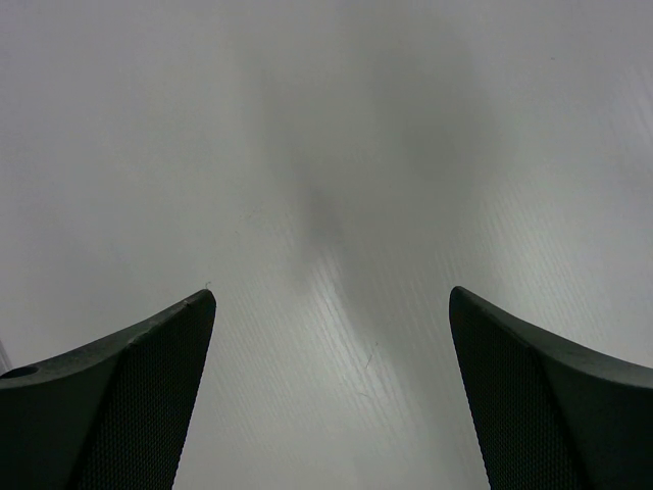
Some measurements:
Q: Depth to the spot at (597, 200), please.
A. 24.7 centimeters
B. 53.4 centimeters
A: A
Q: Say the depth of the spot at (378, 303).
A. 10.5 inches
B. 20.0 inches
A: A
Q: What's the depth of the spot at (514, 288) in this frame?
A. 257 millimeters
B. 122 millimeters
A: A
